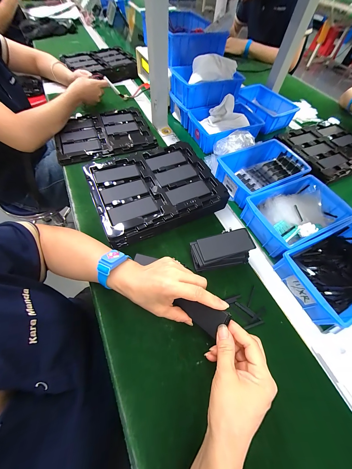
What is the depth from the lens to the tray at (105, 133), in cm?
55.7
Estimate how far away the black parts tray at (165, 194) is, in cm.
43.6
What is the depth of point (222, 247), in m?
0.323
